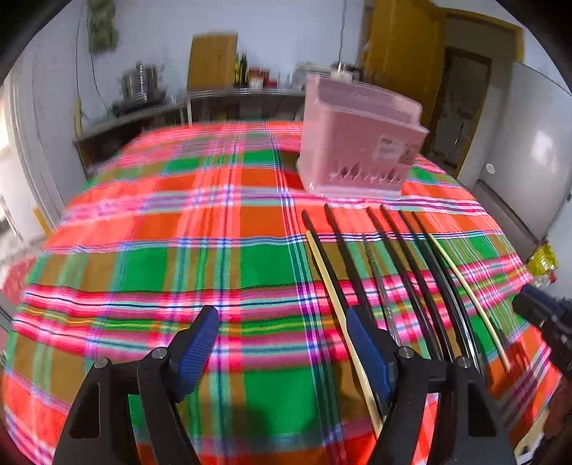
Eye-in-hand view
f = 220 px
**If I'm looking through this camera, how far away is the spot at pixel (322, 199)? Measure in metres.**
Approx. 0.251 m

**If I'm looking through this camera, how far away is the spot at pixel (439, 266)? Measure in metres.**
Approx. 0.195 m

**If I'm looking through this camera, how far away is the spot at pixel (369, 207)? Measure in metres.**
Approx. 0.248 m

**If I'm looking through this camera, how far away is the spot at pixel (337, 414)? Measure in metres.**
Approx. 0.104 m

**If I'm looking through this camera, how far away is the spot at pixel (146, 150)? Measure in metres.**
Approx. 0.335 m

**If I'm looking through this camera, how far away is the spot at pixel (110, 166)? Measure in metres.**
Approx. 0.293 m

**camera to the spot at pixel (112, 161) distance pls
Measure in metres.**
Approx. 0.311 m

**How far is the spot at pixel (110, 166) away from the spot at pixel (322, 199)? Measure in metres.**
Approx. 0.383 m

